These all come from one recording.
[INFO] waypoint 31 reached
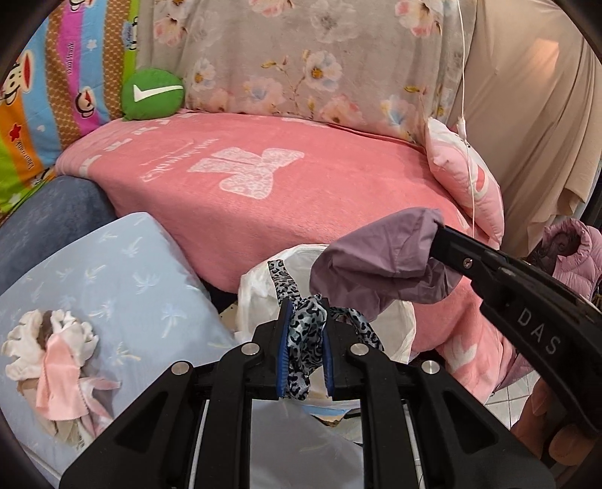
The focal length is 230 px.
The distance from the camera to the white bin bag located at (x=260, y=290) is 30.0 cm.
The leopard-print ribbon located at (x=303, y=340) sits 10.0 cm from the camera.
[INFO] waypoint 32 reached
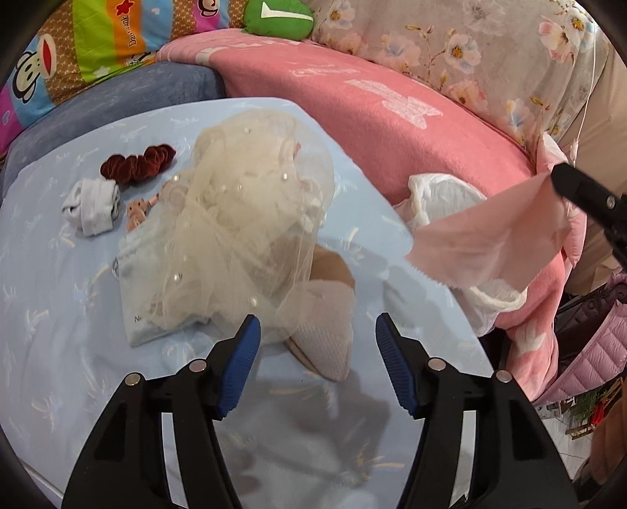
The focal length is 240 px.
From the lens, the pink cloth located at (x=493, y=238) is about 11.4 cm away.
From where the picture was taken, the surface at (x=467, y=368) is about 18.4 cm away.
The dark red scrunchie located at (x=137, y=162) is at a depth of 18.1 cm.
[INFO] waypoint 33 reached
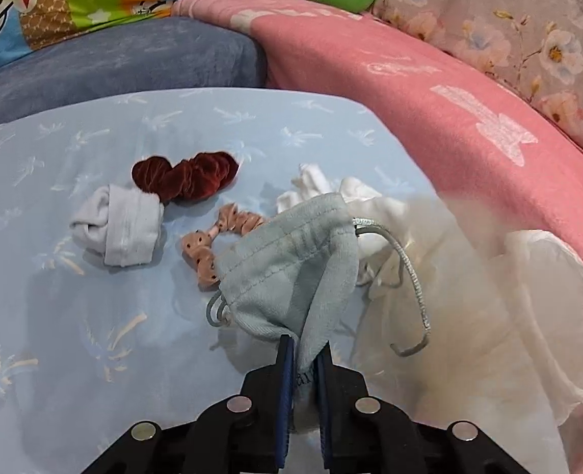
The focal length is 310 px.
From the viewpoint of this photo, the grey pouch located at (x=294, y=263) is 13.1 cm away.
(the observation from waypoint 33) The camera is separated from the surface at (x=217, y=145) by 31.1 cm.
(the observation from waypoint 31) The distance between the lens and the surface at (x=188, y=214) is 41.1 cm.
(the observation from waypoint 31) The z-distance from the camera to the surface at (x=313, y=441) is 17.7 cm.
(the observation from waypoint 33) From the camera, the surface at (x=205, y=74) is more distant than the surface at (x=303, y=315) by 46.1 cm.
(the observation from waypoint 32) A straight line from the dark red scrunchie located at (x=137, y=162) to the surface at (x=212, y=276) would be 17.3 cm long.
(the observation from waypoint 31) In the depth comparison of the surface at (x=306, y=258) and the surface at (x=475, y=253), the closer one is the surface at (x=475, y=253).
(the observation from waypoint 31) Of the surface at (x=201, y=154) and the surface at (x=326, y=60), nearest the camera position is the surface at (x=201, y=154).
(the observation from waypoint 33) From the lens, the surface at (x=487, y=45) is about 74.4 cm away.
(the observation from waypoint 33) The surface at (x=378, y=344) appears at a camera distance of 20.5 cm.
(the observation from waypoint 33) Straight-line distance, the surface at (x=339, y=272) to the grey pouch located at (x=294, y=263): 2.3 cm.
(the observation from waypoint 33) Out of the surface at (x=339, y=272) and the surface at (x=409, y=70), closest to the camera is the surface at (x=339, y=272).
